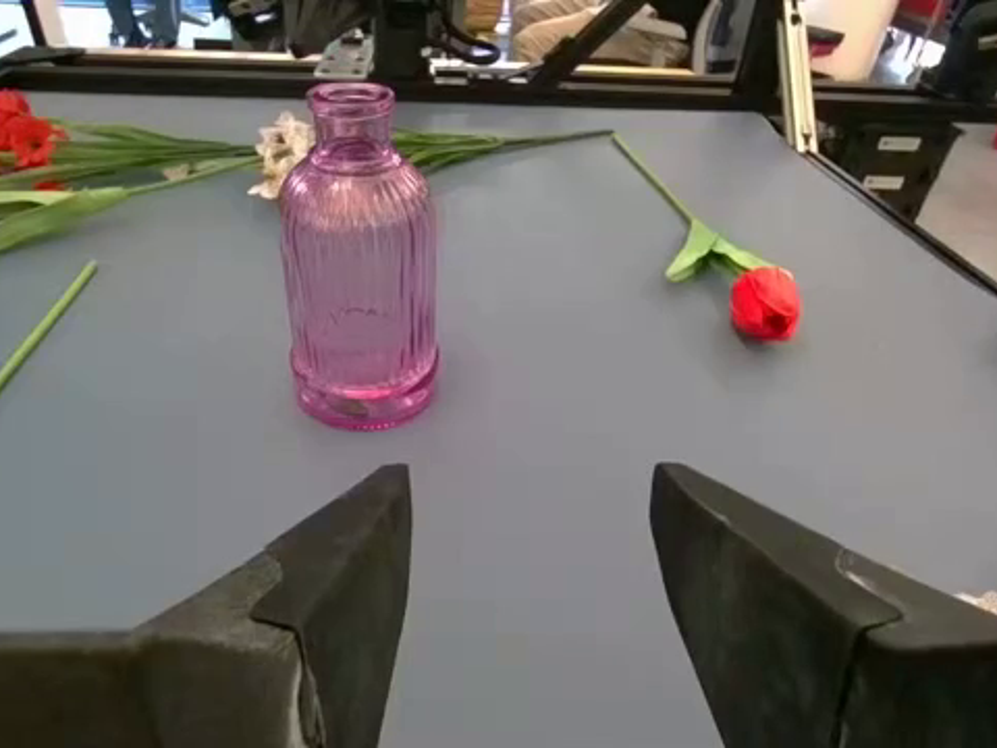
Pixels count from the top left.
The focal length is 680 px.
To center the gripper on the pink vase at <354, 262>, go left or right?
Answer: left
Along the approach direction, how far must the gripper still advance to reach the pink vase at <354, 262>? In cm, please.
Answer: approx. 15.0 centimeters
